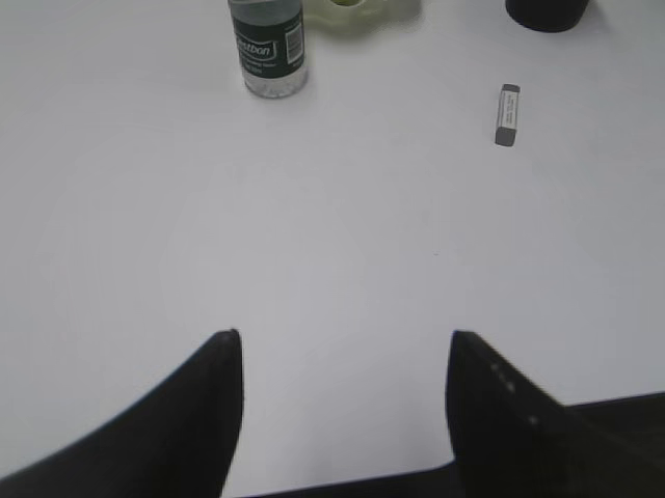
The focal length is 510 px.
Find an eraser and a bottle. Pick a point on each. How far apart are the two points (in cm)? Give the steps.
Eraser: pixel (506, 123), depth ≈ 43.6 cm
Bottle: pixel (266, 25), depth ≈ 39.8 cm
Gap across the image ≈ 21.0 cm
Depth gap = 43.6 - 39.8 = 3.8 cm
Total distance = √(gap across the image² + depth gap²) = √(21.0² + 3.8²) = 21.3 cm
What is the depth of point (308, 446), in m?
0.310
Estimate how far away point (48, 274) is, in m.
0.368
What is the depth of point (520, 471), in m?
0.078
